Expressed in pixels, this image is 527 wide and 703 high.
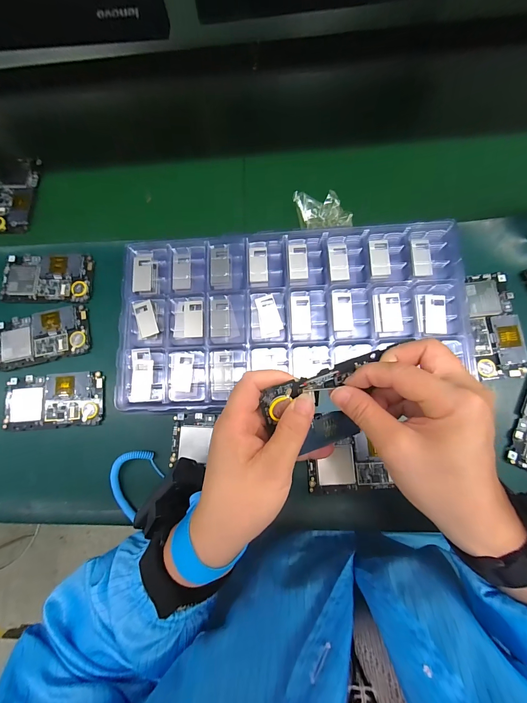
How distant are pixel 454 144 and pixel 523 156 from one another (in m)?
0.107

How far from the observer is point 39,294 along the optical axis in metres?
0.403

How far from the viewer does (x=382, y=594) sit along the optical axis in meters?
0.206

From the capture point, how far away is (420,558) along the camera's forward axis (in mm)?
258

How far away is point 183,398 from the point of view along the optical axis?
1.111 feet

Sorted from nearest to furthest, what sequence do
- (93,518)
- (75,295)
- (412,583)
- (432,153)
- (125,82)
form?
(412,583)
(93,518)
(75,295)
(432,153)
(125,82)

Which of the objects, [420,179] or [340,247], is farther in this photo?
[420,179]

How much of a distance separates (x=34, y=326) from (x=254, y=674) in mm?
430

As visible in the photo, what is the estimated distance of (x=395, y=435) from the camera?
0.177 m

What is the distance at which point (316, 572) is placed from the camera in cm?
24.2

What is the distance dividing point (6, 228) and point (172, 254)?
29.2cm

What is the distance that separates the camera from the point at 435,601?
0.203 metres

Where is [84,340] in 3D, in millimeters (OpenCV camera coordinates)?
(-233, -14, 390)

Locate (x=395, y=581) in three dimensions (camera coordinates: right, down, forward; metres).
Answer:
(0.097, 0.169, 0.221)

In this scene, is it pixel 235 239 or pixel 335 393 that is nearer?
pixel 335 393

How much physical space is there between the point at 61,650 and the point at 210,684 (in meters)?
0.126

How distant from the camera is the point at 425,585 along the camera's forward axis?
0.718 feet

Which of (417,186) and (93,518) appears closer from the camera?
(93,518)

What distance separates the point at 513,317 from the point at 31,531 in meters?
1.466

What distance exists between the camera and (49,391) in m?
0.379

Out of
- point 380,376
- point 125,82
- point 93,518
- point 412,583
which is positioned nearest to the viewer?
point 380,376

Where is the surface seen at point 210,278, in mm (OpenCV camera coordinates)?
(-64, -87, 360)

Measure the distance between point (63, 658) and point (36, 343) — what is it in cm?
32.6
